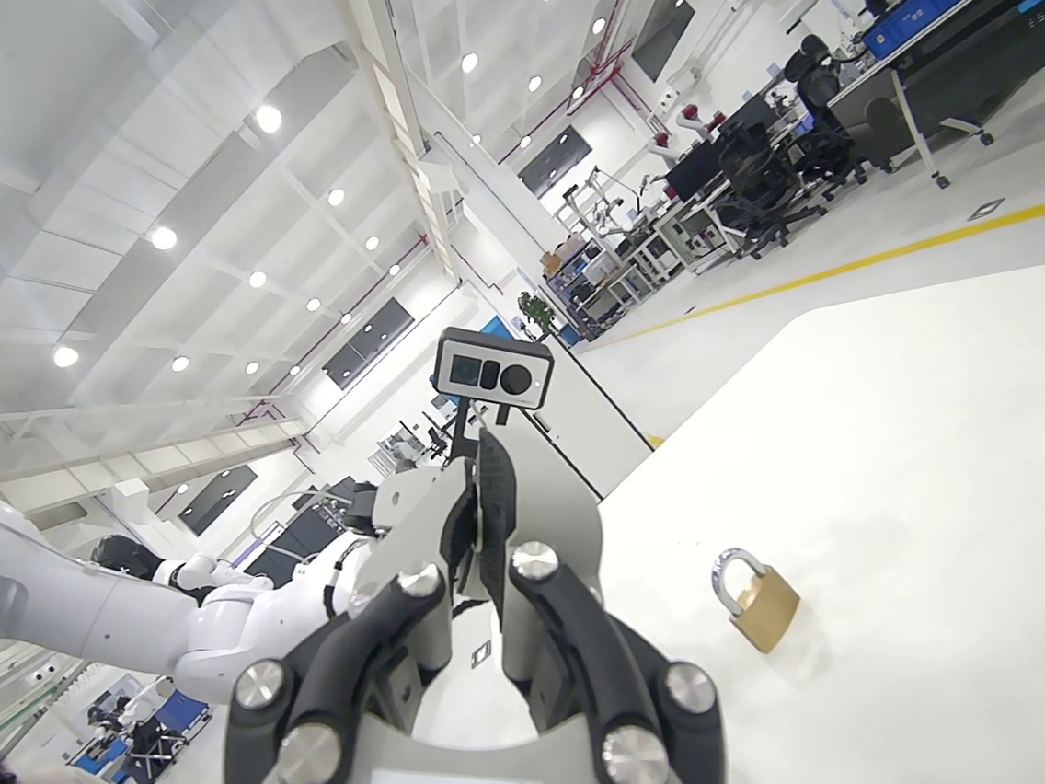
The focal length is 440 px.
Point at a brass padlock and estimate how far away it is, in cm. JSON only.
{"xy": [760, 601], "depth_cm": 26.1}
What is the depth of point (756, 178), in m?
3.657
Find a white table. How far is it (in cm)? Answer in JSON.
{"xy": [898, 436], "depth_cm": 29.8}
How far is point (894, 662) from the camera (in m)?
0.198
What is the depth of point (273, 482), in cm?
585.4
